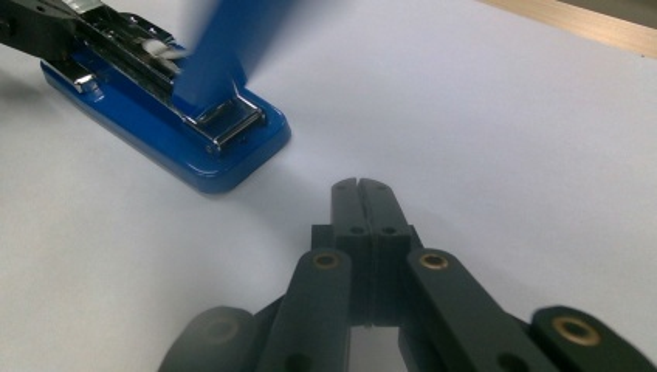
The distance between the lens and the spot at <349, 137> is 157 mm.
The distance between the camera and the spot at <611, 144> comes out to 159 mm.
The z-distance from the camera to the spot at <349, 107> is 169 mm.
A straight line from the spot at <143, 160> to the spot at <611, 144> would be 215 mm long.
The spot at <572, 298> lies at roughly 114 mm from the camera.
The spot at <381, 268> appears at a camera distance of 75 mm.
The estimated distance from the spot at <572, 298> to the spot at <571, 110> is 106 mm.
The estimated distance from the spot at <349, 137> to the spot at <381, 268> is 91 mm.
